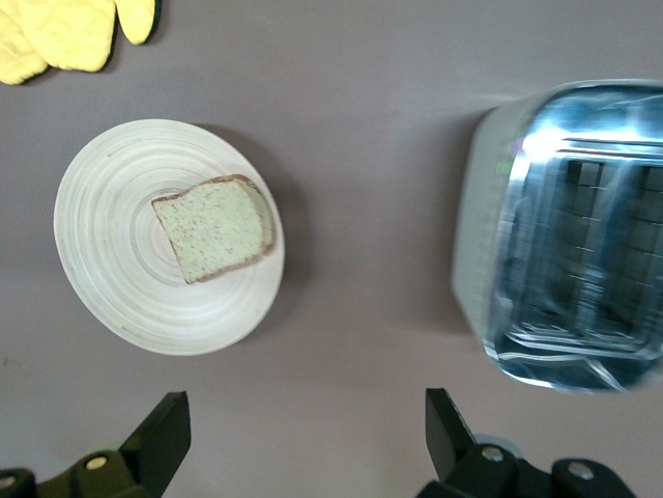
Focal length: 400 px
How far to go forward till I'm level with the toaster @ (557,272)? 16.5 centimeters
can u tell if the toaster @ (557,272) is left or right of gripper Right
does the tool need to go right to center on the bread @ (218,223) Nope
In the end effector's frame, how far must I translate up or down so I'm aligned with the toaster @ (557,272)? 2.3 centimeters up
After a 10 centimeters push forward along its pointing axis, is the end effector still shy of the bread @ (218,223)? Yep
